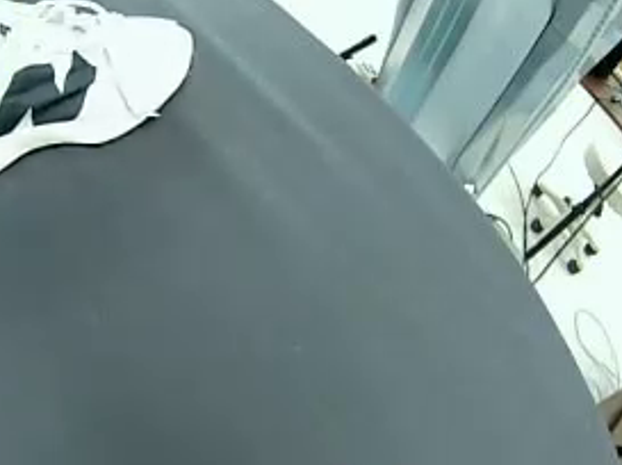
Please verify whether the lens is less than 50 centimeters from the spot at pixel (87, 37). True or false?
true
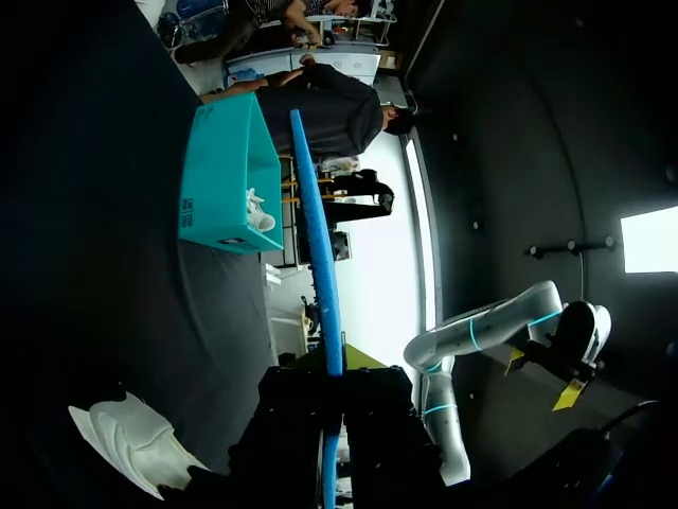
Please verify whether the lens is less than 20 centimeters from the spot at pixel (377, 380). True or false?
true
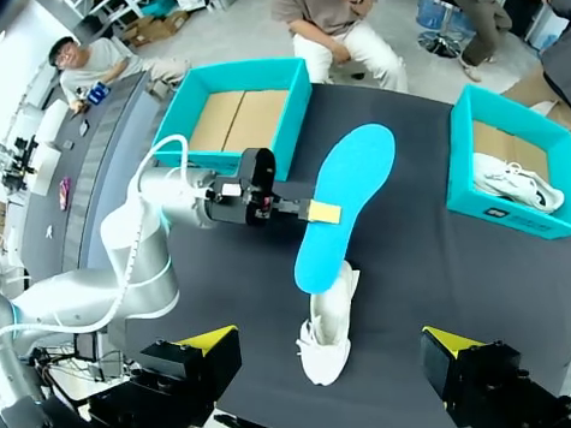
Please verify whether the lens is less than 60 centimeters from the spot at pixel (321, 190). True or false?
true
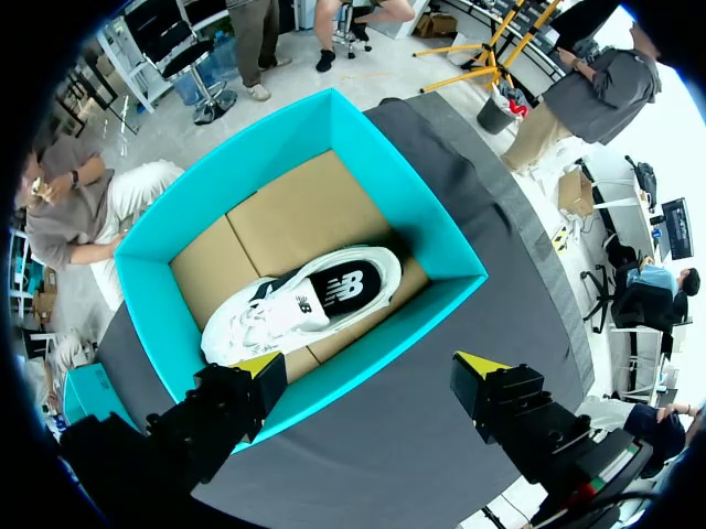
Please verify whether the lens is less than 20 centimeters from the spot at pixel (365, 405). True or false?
false
